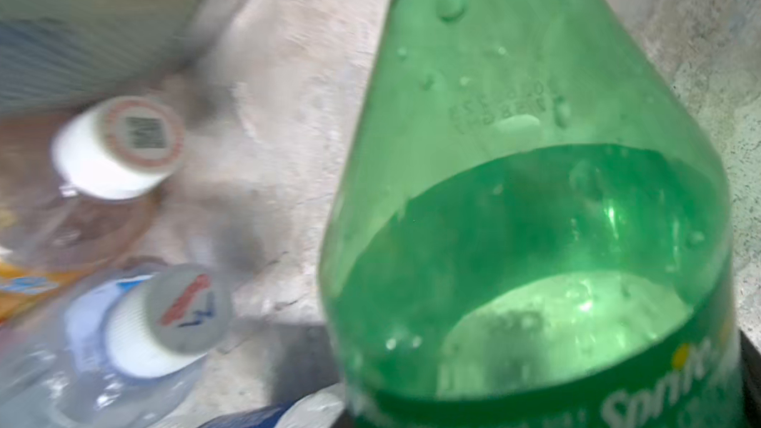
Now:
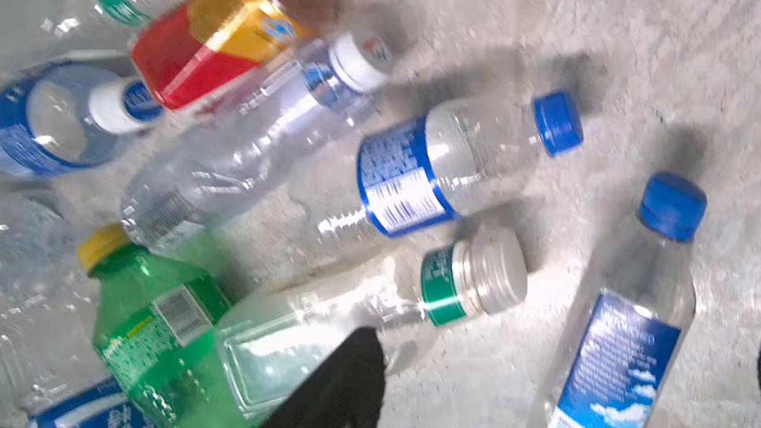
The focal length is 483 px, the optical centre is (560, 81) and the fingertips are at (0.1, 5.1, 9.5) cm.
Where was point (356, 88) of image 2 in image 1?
[138, 374]
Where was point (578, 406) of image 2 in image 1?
out of view
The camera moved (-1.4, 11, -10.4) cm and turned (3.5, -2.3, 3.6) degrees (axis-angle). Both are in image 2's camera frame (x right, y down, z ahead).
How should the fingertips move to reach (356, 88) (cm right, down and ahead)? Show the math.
In image 1: (138, 374)
Lens distortion: small
Without the rotation = (138, 374) rotated by (-3.5, 2.3, -3.6) degrees = (175, 431)
Parallax in y = 431 − 88 = 343 px
Pixels from centre = 431 − 81 = 350 px
Depth = (focal length × move down − pixels from centre × move ahead) ÷ parallax = (483 × 11 − 350 × (-10.4)) ÷ 343 = (5313 − (-3640)) ÷ 343 = 8953 ÷ 343 = 26.1 cm
Right of the camera = (x − centre x) × depth ÷ focal length = (356 − 560) × 26.1 ÷ 483 = -11.0 cm
Down from the camera = (y − centre y) × depth ÷ focal length = (88 − 81) × 26.1 ÷ 483 = 0.4 cm
Offset = (right, down, depth) − fingertips = (-11.0, 0.4, 26.1) − (0.1, 5.1, 9.5) = (-11.1, -4.7, 16.6) cm
Between the fingers? no
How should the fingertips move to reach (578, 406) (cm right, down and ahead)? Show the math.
In image 1: out of view, so can't triangulate
Depth by eye ≈ 22.6 cm
Right of the camera ≈ 0.8 cm
Down from the camera ≈ 14.3 cm
Offset = (right, down, depth) − fingertips = (0.8, 14.3, 22.6) − (0.1, 5.1, 9.5) = (0.7, 9.2, 13.1) cm
Between the fingers? no
